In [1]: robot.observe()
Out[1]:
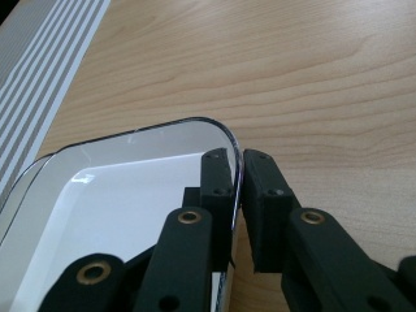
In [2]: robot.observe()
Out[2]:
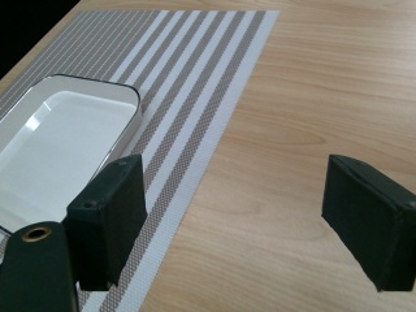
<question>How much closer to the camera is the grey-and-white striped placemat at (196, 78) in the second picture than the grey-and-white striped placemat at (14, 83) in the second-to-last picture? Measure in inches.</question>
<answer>3.9 inches</answer>
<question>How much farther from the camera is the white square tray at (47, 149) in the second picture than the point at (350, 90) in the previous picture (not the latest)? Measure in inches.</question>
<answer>4.7 inches</answer>
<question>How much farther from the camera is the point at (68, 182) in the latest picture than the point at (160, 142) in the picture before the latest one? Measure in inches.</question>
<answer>2.9 inches</answer>
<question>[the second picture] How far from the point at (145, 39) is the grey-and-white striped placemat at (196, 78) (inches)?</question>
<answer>Roughly 4.1 inches</answer>
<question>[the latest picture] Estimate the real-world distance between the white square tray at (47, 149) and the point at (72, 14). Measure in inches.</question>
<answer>Roughly 9.7 inches</answer>
